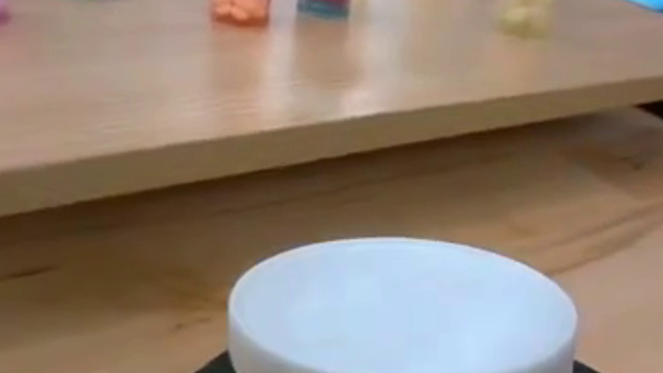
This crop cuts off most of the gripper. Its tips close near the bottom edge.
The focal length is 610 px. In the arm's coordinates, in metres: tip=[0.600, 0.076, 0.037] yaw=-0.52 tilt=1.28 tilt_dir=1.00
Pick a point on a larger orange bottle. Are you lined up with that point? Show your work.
Larger orange bottle: pixel (402, 336)
Spot straight below the gripper: (378, 363)
Gap right in the picture ≈ -0.005 m (as if seen from straight overhead; perspective puts the point's pixel right of the landing spot)
Gap up in the picture ≈ -0.023 m (as if seen from straight overhead; perspective puts the point's pixel above the landing spot)
Picture right, in the arm's axes = (cos(yaw), sin(yaw)) = (cos(-0.52), sin(-0.52)) = (0.868, -0.497)
Picture up, in the arm's axes = (-sin(yaw), cos(yaw)) = (0.497, 0.868)
Move = gap right · picture right + gap up · picture up = -0.005 · (0.868, -0.497) + (-0.023) · (0.497, 0.868) = (-0.016, -0.017) m
New position = tip + move = (0.600, 0.076) + (-0.016, -0.017) = (0.584, 0.059) m
Distance to move = √((-0.016)² + (-0.017)²) = 0.023 m
Lined up (within 0.02 m)? 0.023 ≥ 0.02, so no
